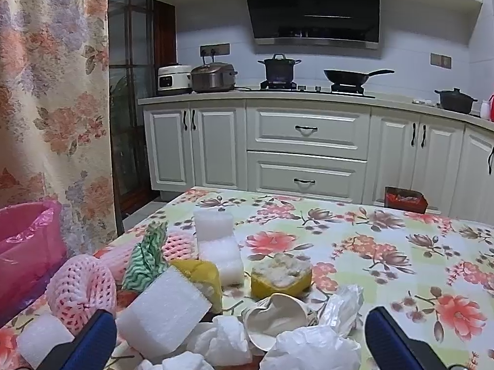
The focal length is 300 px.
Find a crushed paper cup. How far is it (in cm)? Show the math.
Location: (276, 315)
Edge pixels: (247, 336), (301, 302)
Size in pixels = sqrt((301 - 247)**2 + (336 - 302)**2) = 64 px
True size ~ 5.3 cm
Depth = focal length * true size / size in pixels = 300 * 5.3 / 64 = 24.8 cm
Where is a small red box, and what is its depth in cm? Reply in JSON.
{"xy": [398, 198], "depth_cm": 145.9}
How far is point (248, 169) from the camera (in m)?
1.869
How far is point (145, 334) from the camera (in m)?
0.224
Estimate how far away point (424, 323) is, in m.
0.277
